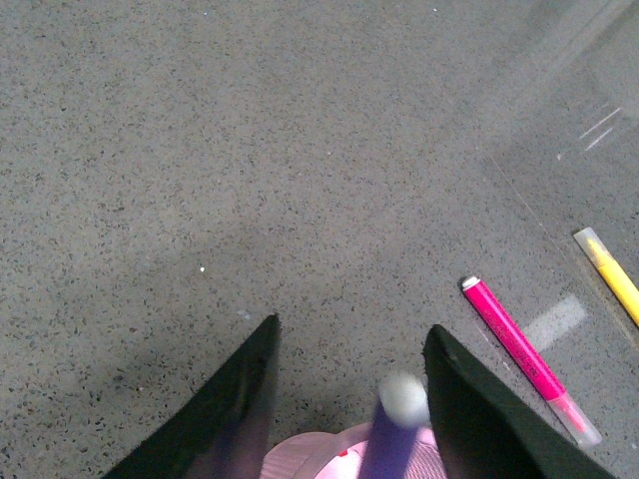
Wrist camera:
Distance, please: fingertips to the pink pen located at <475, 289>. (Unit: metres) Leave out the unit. 0.208
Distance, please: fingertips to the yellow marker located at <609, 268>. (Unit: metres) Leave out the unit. 0.331
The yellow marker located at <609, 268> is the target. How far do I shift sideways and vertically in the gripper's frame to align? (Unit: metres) right: 0.237 and down: 0.115
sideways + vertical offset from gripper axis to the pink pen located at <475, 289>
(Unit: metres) right: 0.103 and down: 0.099
